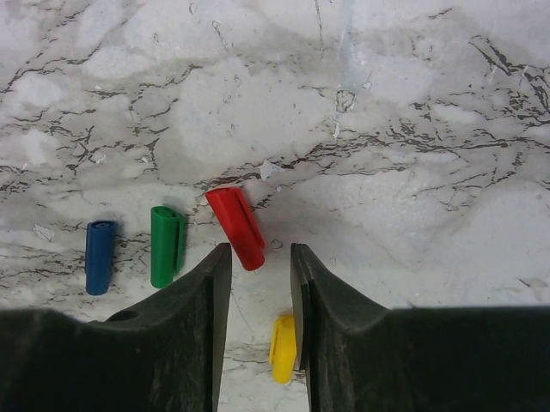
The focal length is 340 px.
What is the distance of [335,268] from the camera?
16.5cm

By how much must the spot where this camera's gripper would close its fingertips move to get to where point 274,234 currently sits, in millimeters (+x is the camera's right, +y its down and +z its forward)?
(6, -5, 12)

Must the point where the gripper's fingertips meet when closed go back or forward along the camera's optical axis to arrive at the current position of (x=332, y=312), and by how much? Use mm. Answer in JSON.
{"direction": "back", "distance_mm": 76}

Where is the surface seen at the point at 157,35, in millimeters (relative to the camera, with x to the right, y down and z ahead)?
(-47, -68, 133)

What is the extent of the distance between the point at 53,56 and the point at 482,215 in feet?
0.64

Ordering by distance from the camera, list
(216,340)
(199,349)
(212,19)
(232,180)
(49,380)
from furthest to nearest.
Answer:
(232,180) > (212,19) > (216,340) > (199,349) > (49,380)

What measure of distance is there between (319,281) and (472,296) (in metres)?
0.11

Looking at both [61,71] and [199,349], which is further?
[61,71]

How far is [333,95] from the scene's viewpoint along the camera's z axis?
13.5 centimetres

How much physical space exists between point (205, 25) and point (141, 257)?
114mm

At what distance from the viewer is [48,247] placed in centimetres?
17.6

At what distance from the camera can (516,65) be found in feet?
0.41

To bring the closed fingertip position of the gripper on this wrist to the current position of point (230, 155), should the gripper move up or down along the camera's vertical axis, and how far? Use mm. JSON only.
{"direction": "up", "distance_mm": 41}

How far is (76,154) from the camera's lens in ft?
0.51

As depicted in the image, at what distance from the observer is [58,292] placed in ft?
0.61

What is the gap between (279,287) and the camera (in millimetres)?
172

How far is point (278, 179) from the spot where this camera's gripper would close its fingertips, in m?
0.03

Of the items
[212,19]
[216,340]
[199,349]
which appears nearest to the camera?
[199,349]

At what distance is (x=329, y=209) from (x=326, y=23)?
0.08 meters

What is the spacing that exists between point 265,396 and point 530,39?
21.8cm

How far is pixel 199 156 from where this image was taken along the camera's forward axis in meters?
0.15

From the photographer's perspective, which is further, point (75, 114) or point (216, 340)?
point (75, 114)

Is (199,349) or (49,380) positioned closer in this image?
(49,380)

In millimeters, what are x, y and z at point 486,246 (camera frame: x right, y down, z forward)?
(96, 18, 154)

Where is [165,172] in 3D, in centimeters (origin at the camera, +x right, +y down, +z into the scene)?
(-5.1, -1.6, 15.4)

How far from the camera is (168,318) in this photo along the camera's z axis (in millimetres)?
69
